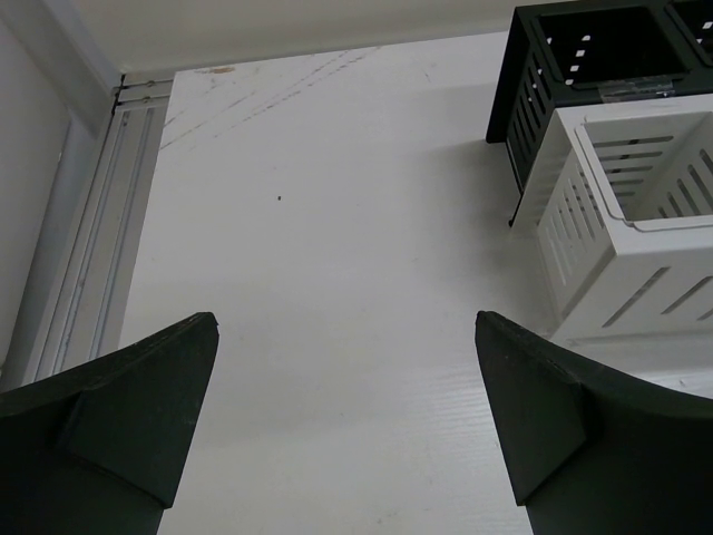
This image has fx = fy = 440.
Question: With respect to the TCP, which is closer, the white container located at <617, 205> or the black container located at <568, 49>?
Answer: The white container.

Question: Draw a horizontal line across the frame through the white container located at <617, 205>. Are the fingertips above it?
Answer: No.

